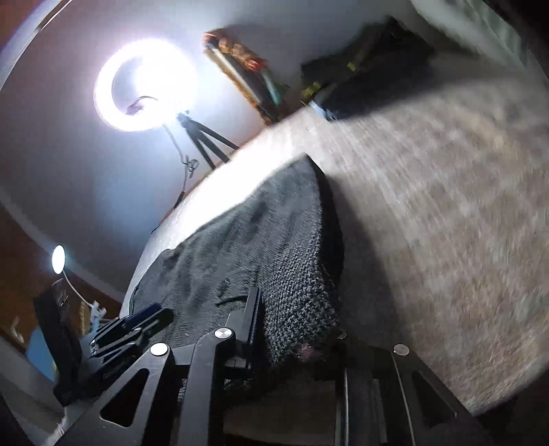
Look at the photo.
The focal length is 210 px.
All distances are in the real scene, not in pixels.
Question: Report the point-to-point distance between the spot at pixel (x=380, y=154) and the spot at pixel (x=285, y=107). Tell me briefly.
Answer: About 0.335 m.

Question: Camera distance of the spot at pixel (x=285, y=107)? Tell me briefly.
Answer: Roughly 0.419 m.

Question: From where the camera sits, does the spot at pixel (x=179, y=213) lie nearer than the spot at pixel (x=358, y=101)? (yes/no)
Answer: no

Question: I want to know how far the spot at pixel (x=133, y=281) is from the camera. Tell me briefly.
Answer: About 0.536 m from the camera.

